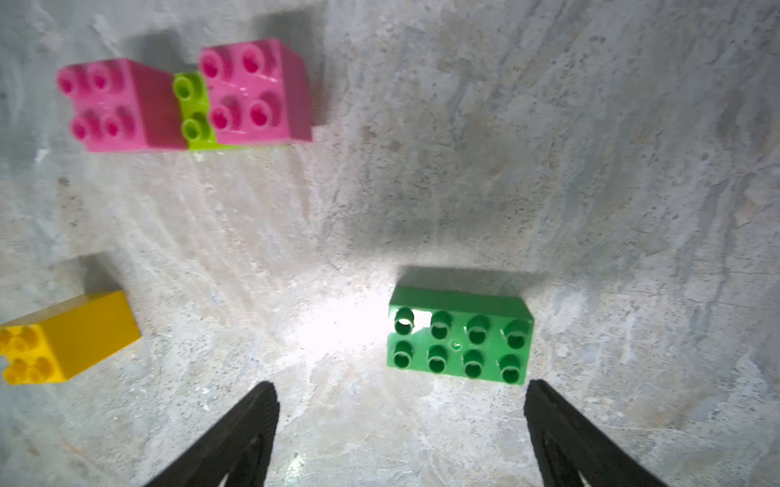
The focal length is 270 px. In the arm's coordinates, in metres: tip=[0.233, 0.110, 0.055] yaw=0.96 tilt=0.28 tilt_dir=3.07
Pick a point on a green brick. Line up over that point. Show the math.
Green brick: at (464, 335)
Going straight down, the gripper lands at: (408, 341)
Error right in the image ~ 0.025 m
Error up in the image ~ 0.005 m
Image right, in the arm's axes = (cos(yaw), sin(yaw)) = (cos(0.96), sin(0.96)) = (0.574, 0.819)
Image up, in the arm's axes = (-sin(yaw), cos(yaw)) = (-0.819, 0.574)
Move = error right * image right + error up * image up = 0.025 * (0.574, 0.819) + 0.005 * (-0.819, 0.574) = (0.010, 0.023) m
Target = tip + move = (0.233, 0.110) + (0.010, 0.023) = (0.243, 0.133) m
Distance to move = sqrt(0.010**2 + 0.023**2) = 0.025 m
Lined up before the move (within 0.02 m)? 0.025 >= 0.02, so no
